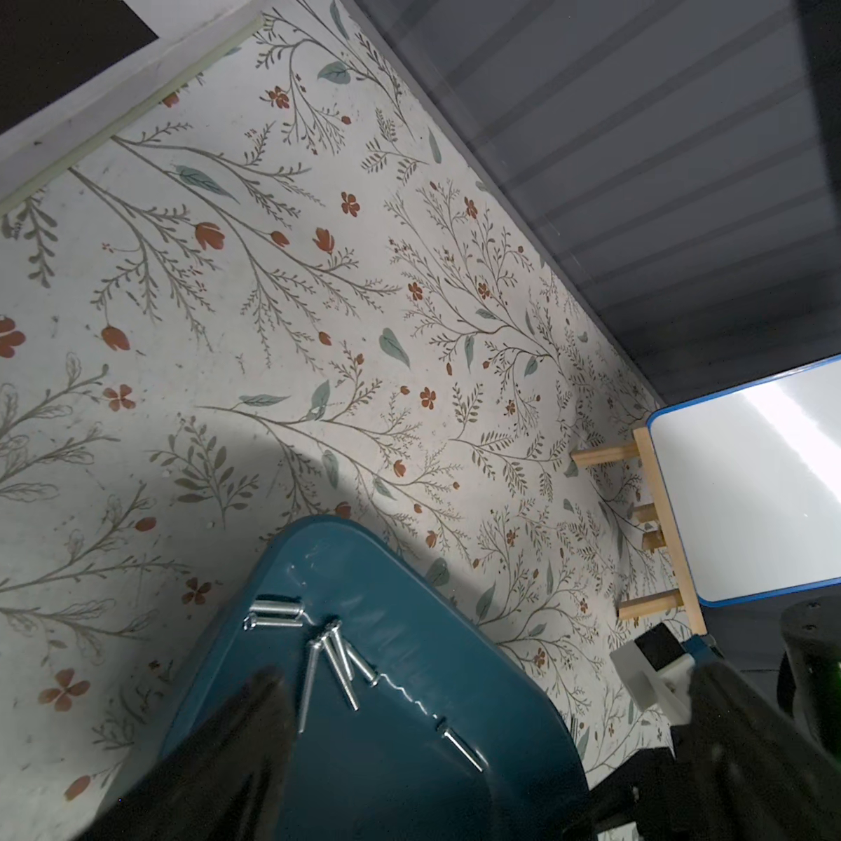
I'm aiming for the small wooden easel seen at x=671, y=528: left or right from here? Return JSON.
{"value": "right"}
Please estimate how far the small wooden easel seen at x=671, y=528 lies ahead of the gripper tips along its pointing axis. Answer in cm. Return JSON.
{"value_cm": 31.3}
